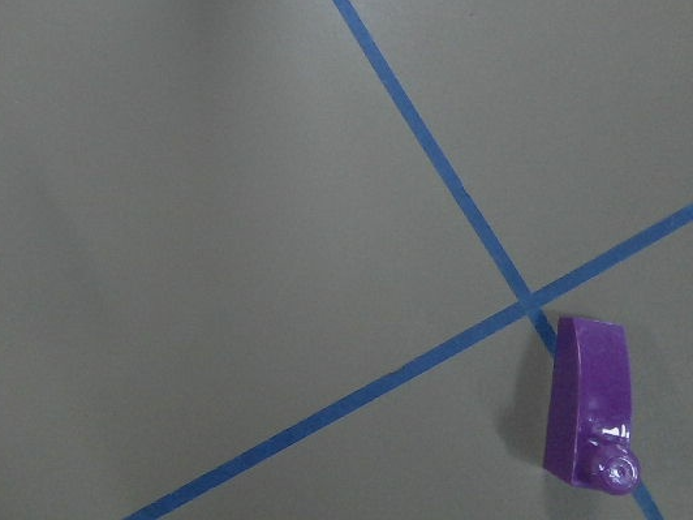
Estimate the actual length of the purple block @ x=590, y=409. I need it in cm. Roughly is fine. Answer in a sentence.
The overall length of the purple block @ x=590, y=409 works out to 9 cm.

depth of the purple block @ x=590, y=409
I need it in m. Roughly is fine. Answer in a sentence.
The purple block @ x=590, y=409 sits 0.34 m from the camera.

